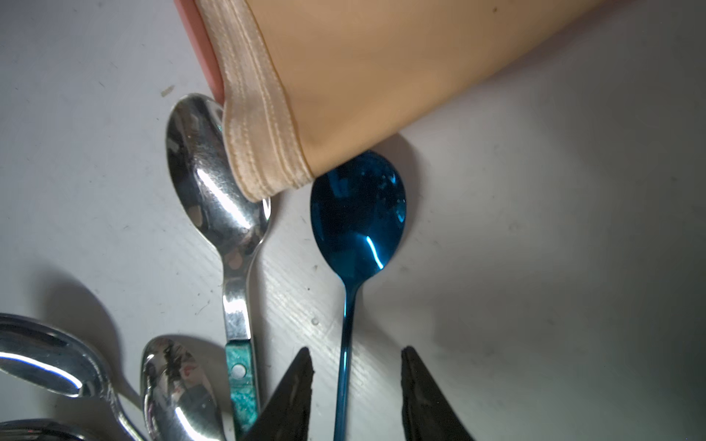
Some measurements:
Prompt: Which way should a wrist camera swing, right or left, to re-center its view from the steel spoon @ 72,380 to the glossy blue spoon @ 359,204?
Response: right

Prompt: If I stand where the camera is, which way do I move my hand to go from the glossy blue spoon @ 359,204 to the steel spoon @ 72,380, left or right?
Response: left

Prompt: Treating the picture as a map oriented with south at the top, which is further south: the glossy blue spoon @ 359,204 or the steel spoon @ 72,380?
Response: the glossy blue spoon

